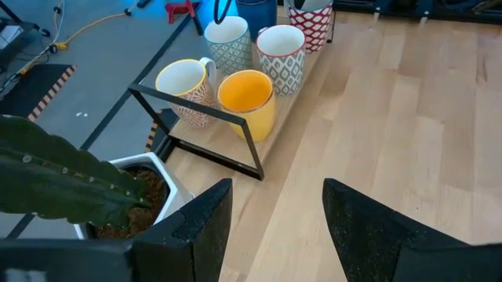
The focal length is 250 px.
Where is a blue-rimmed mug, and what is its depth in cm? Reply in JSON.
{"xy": [227, 37], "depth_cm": 47.6}
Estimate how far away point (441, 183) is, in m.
0.410
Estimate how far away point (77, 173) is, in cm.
22.9
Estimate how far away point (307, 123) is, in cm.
51.4
